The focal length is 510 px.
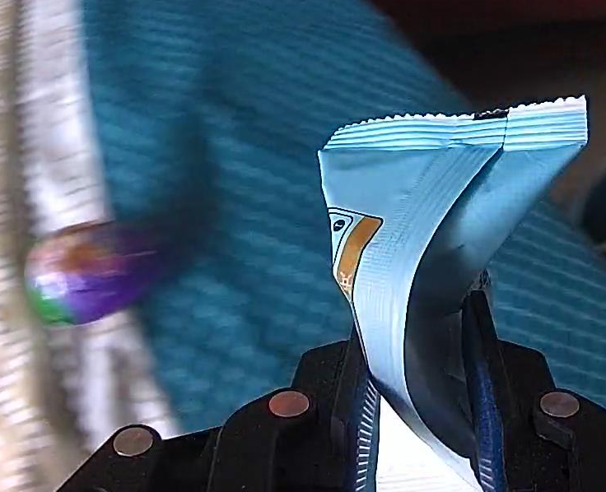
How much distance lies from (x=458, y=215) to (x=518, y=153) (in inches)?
0.59

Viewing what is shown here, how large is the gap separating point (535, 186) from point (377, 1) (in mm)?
520

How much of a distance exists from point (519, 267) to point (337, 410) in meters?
0.206

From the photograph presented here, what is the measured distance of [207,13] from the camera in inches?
12.74

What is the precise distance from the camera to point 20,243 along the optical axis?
24.2 cm

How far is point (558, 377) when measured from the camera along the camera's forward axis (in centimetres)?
22.9

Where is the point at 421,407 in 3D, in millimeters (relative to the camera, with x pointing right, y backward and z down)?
(22, -94, 32)

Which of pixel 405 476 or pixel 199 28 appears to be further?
pixel 199 28

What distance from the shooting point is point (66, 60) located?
0.300 meters

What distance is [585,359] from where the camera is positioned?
0.768 ft

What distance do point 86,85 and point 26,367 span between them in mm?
173

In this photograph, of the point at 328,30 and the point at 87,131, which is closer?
the point at 87,131

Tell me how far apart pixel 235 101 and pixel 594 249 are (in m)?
0.233

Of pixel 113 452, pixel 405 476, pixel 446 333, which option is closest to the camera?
pixel 113 452

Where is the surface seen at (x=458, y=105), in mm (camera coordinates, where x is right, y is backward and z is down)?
(100, -311, -92)

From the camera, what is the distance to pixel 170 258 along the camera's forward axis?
0.802 feet

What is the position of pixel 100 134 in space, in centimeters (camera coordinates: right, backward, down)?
(-12.0, -27.3, -6.0)

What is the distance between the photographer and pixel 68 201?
25.5 cm

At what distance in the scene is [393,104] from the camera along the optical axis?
301 mm

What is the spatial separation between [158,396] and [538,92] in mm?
1037

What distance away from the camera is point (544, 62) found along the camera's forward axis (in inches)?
31.28

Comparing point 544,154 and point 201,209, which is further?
point 201,209

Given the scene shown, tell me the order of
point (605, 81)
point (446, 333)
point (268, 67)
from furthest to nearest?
point (605, 81)
point (268, 67)
point (446, 333)
